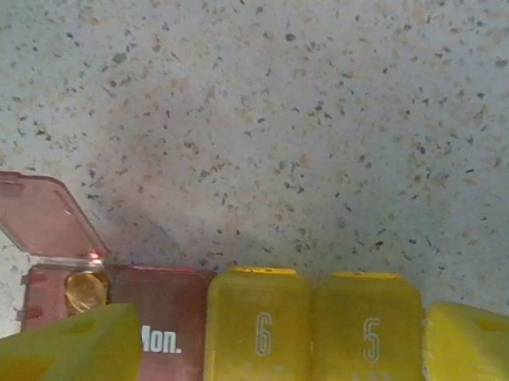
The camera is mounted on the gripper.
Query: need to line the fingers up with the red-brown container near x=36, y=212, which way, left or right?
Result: left
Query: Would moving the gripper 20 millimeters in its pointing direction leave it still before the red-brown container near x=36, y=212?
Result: yes
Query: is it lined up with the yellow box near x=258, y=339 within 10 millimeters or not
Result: no
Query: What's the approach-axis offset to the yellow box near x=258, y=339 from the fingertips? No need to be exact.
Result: 21 millimeters
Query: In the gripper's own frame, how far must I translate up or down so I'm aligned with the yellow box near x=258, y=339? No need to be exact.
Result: down 27 millimeters
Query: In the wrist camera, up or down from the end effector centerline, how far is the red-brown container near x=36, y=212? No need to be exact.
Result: up 7 millimeters
